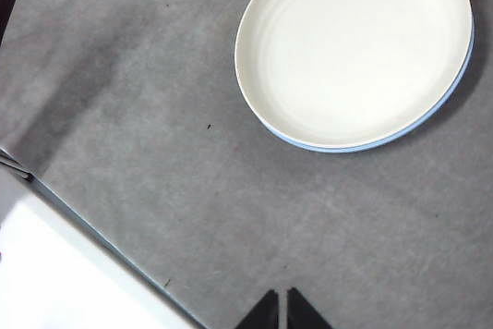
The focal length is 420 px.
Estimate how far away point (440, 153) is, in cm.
33.3
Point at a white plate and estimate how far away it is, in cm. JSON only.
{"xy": [345, 65], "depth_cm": 38.0}
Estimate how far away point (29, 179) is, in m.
0.49
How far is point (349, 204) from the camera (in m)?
0.35
